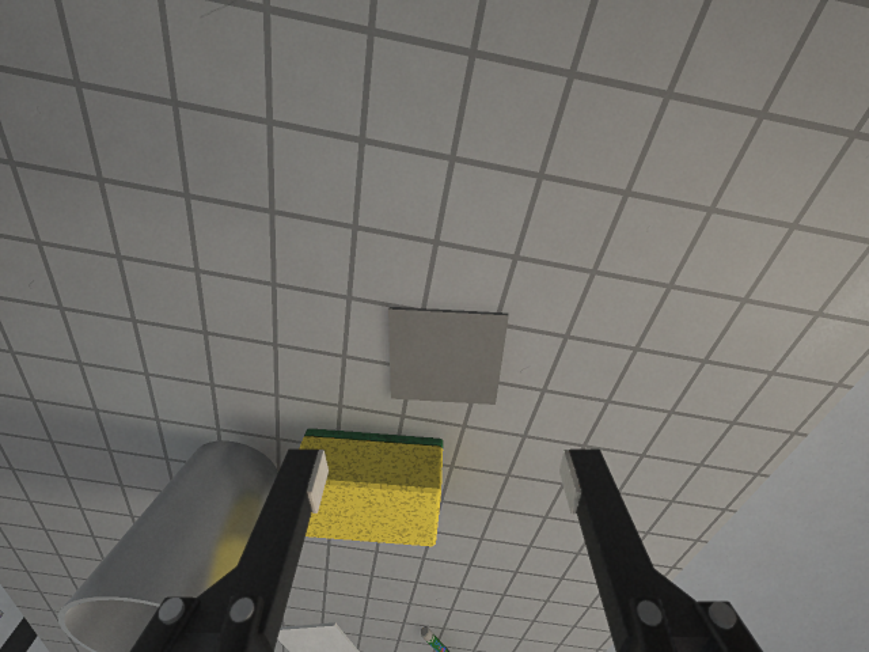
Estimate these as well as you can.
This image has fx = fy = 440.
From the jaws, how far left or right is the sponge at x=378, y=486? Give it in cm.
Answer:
Left by 3.6 cm
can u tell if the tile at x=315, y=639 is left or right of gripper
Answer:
Left
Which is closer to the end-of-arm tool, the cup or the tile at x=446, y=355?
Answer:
The tile
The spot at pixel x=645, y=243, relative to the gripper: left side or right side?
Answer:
Right
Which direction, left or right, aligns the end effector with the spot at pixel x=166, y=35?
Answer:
Left
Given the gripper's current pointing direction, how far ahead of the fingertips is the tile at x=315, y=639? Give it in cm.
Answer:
Approx. 11.1 cm
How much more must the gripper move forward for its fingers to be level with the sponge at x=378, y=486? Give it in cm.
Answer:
Approx. 7.1 cm
